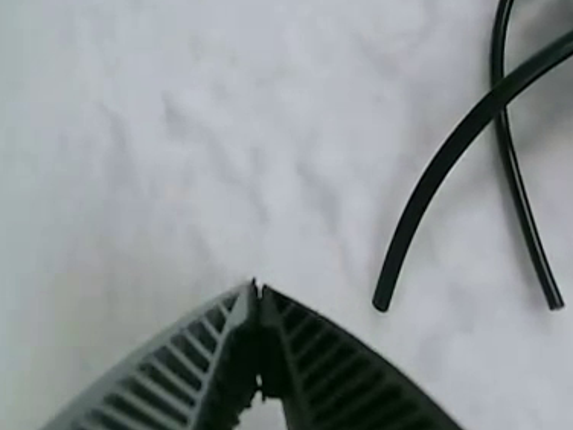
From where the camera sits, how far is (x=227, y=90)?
0.182m

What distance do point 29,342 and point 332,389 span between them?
0.118 metres

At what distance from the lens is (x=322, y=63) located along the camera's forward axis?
17.3cm

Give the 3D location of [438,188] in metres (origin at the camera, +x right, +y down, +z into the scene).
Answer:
(0.031, -0.006, 0.144)

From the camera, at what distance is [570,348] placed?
144 mm

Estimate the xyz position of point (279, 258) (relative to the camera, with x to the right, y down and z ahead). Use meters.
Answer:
(-0.002, 0.011, 0.170)

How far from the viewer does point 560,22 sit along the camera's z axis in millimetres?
154

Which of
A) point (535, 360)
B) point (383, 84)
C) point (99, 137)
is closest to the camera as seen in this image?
point (535, 360)

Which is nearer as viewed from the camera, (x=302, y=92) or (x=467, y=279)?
(x=467, y=279)

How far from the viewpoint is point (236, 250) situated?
17.4 cm

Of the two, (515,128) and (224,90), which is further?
(224,90)

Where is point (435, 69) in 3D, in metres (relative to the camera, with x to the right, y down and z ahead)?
(0.035, -0.035, 0.163)

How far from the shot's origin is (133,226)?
186mm

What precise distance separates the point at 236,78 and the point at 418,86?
4.8 cm

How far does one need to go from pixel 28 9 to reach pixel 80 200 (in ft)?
0.215

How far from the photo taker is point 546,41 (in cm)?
15.4

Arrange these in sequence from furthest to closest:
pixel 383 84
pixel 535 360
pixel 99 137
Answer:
pixel 99 137, pixel 383 84, pixel 535 360

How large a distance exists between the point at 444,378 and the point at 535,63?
6.8cm

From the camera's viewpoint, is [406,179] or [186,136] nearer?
[406,179]

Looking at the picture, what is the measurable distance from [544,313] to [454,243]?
0.076 ft

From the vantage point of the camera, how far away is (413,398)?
0.322ft

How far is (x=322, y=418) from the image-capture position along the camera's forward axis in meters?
0.097

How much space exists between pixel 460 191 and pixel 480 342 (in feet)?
0.108
